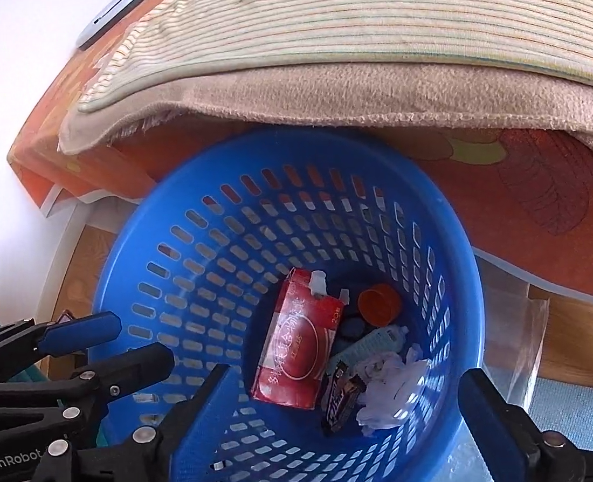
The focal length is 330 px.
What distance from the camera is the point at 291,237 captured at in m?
0.314

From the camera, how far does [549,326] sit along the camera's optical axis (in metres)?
0.288

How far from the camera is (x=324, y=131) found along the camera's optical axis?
17.5 cm

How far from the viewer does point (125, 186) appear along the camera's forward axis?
38.1 cm

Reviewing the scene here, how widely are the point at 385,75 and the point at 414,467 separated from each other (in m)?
0.156

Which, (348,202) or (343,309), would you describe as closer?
(348,202)

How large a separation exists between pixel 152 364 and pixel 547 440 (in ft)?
0.504

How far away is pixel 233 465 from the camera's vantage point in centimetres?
20.3

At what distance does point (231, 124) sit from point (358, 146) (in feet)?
0.278

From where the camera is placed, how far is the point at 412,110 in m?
0.111

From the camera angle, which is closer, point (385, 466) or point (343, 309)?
point (385, 466)

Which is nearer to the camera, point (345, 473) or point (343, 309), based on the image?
point (345, 473)

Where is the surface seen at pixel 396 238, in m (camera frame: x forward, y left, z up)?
(0.227, -0.070, 0.002)

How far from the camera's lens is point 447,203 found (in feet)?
0.455

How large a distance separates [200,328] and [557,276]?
0.312 meters

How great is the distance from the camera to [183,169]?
221 mm

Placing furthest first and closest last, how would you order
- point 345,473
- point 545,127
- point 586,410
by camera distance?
point 586,410 > point 345,473 > point 545,127

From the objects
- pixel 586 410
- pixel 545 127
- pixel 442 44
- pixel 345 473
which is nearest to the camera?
pixel 545 127

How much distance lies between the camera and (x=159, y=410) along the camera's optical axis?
8.33 inches

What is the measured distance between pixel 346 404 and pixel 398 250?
171 millimetres

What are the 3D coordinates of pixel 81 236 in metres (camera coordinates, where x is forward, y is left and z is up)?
(0.736, 0.566, 0.028)

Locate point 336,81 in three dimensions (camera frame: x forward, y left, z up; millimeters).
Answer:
(124, -14, 65)

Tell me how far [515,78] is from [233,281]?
0.945 feet
